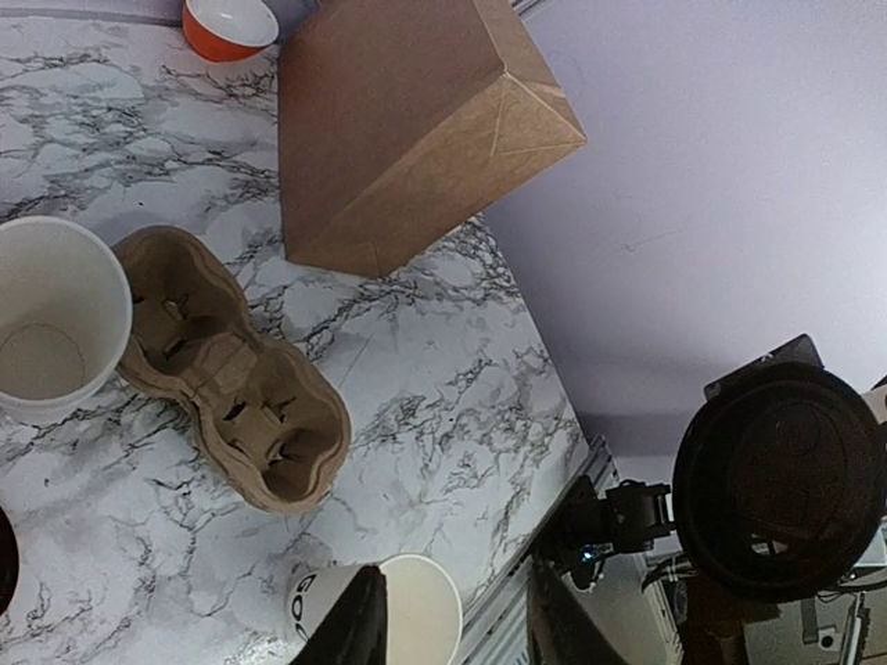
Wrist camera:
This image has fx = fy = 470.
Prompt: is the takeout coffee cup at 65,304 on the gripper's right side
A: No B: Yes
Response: A

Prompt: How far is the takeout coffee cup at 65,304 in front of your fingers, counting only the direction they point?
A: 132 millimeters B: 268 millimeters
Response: A

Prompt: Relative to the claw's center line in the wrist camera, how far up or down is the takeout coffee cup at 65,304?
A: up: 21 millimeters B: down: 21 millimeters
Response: A

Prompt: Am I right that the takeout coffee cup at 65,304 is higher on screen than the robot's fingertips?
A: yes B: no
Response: A

